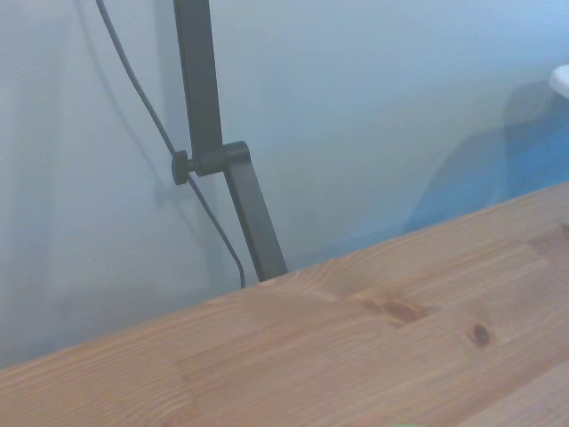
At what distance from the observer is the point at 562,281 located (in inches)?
19.21

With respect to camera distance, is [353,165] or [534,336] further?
[353,165]

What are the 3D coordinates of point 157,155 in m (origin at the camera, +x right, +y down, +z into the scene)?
(-0.156, -0.077, 0.685)

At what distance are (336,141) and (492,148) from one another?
392 mm

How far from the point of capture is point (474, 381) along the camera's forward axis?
15.50 inches

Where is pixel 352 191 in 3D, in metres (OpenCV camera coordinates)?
(0.118, -0.042, 0.927)

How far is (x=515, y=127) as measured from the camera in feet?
3.451

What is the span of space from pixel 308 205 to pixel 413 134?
214mm

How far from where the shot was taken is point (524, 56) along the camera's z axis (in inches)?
36.75

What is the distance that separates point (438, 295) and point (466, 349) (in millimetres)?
54

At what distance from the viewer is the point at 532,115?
105.6 centimetres

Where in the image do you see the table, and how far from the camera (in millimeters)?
[356, 355], 400 millimeters

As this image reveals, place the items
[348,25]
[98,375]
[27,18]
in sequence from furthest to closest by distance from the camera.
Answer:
[348,25]
[27,18]
[98,375]

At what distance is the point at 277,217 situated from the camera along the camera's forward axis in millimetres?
875

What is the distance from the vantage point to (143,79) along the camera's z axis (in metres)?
0.611

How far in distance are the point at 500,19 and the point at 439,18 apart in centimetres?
13.1

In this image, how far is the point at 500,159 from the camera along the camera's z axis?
43.16 inches

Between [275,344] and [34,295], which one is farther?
[34,295]
